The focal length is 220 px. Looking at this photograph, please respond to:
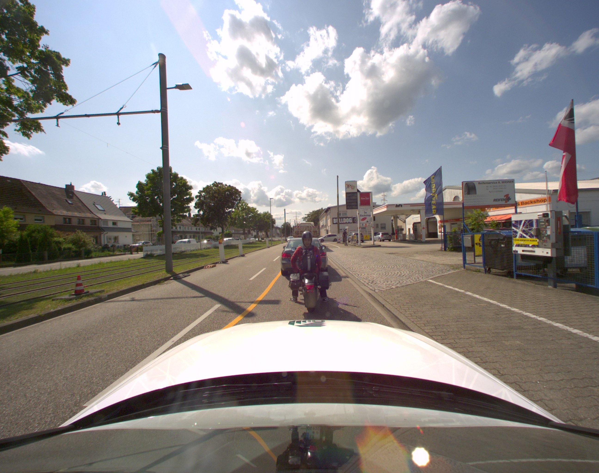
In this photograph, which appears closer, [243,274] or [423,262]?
[243,274]

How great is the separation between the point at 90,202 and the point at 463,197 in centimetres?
5194

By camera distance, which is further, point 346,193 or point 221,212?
point 221,212

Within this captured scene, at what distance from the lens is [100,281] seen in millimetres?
9161

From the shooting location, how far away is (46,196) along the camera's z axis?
3158cm

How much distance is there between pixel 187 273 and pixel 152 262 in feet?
29.2

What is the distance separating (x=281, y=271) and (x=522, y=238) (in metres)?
7.94

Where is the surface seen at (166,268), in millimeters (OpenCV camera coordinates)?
(-7768, 1853, 12667)

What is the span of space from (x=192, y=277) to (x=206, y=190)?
3462 centimetres

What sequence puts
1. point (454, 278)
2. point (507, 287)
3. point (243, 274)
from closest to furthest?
1. point (507, 287)
2. point (454, 278)
3. point (243, 274)

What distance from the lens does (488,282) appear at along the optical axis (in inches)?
232

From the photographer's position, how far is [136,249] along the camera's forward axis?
3434cm

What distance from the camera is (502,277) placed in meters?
6.35

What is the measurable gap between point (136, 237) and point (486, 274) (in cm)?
5856

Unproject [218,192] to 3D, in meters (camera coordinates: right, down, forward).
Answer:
(-15.01, -7.47, 39.22)

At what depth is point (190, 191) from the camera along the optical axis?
2717 centimetres

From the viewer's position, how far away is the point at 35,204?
29.2 m

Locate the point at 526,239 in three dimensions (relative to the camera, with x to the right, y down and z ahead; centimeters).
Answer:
(552, 10, 555)

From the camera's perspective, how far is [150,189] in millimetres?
24977

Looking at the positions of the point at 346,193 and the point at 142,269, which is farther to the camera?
the point at 346,193

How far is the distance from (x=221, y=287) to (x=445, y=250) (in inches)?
622

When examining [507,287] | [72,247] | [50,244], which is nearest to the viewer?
[507,287]

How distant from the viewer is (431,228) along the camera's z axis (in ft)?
138
